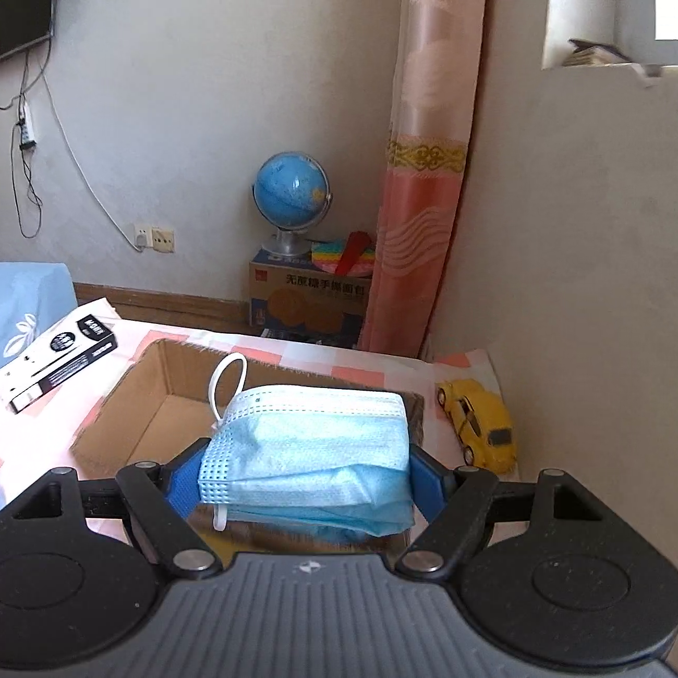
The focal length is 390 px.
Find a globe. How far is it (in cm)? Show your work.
Pixel: (292, 196)
Opposite edges: (258, 210), (330, 195)
Span in pixels = √((330 − 258)² + (210 − 195)²) = 74 px
Actual span ≈ 19.3 cm
Distance from the camera = focal length × actual span ÷ span in pixels = 390 × 19.3 ÷ 74 = 101.7 cm
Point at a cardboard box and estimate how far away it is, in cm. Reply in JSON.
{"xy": [292, 295], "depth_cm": 104.6}
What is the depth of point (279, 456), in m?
0.121
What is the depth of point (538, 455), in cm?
28.8
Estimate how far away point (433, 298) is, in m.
0.811
